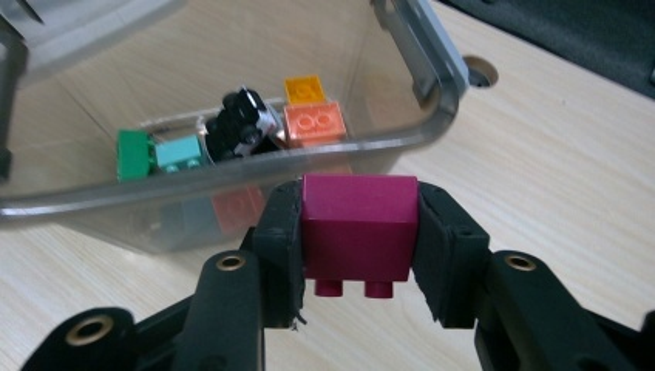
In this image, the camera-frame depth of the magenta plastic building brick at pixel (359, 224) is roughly 3.7 in.
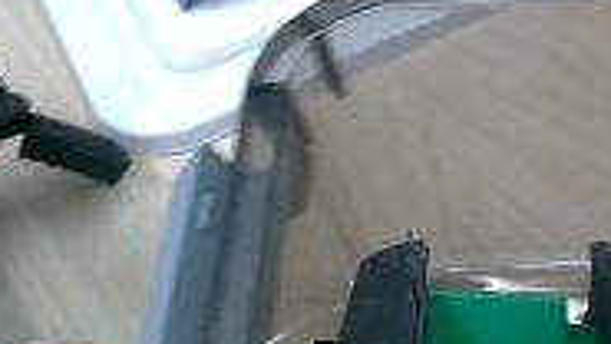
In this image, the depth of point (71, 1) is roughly 15.8 in.
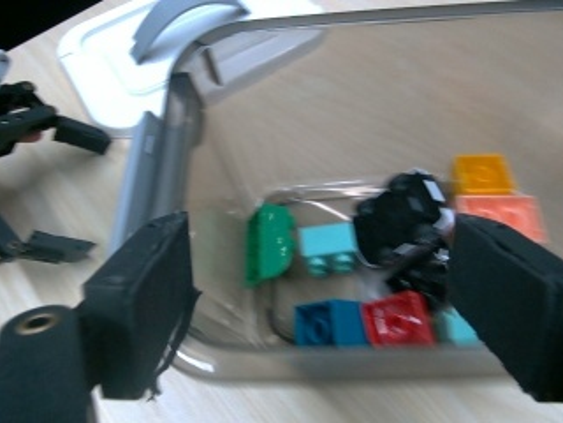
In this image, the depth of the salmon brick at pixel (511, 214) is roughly 9.4 in.
